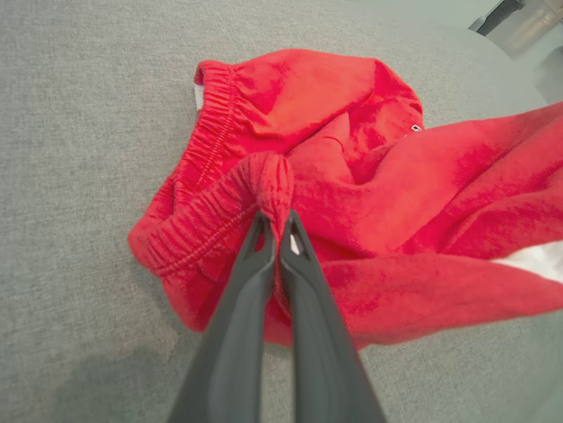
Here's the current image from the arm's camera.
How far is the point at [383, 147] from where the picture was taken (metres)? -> 0.181 m.
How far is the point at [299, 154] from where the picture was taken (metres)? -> 0.161 m.
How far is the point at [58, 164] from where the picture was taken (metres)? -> 0.130 m.
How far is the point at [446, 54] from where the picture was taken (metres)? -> 0.365 m.
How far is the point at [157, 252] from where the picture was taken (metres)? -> 0.115 m.
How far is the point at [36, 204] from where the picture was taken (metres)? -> 0.120 m.
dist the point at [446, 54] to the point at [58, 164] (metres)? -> 0.435 m.
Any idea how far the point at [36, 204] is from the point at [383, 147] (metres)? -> 0.188 m.
